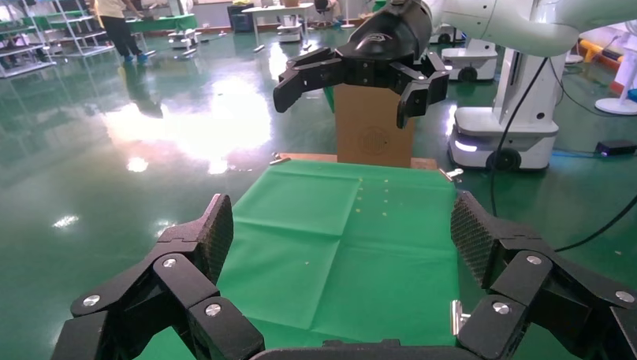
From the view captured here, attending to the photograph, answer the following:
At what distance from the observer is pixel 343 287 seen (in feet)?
2.351

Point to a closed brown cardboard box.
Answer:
(374, 131)

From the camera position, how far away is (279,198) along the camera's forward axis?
97.9 centimetres

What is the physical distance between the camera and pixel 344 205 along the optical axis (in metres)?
0.963

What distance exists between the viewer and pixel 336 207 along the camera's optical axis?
957 mm

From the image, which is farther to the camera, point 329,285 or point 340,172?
point 340,172

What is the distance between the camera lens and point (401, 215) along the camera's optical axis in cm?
93.3

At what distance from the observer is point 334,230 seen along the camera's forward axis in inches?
34.38

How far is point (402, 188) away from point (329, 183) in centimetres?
22.3

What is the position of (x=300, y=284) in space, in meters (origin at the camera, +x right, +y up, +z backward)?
(-0.038, -0.222, -0.721)

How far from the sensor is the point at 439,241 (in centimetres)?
84.5

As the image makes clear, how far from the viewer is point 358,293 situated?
70.5 centimetres

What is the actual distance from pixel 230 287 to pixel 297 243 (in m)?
0.192

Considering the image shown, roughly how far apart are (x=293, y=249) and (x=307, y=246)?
35 mm

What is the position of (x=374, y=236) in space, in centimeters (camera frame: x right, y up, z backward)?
(13.9, -14.3, -85.9)

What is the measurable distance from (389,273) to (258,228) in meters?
0.340

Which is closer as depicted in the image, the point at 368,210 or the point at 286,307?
the point at 286,307
